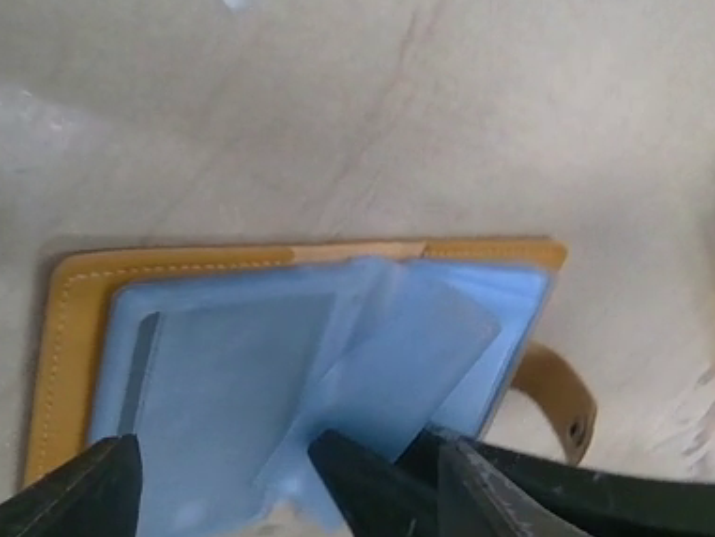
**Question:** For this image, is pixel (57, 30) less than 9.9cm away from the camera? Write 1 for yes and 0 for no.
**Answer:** 0

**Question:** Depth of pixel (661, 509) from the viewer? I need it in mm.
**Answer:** Close to 189mm.

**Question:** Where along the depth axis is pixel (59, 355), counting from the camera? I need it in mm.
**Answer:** Looks like 177mm.

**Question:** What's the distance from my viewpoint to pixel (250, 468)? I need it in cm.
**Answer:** About 22.9cm.

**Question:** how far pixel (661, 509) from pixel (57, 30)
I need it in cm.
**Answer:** Straight line: 16.5cm.

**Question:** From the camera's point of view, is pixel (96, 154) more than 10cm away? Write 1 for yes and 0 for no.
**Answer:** 1

